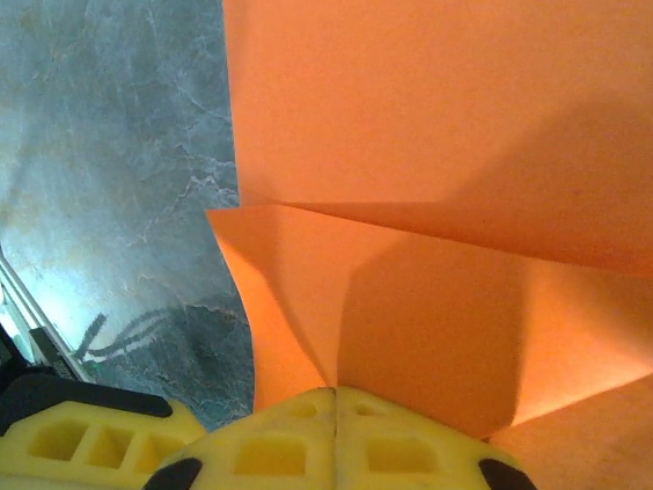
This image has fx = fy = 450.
point <159, 327> depth from viewpoint (cm): 16.9
depth to point <215, 333> (cm): 13.4
deeper object, point <321, 308> vs point <49, 80>: point <49, 80>
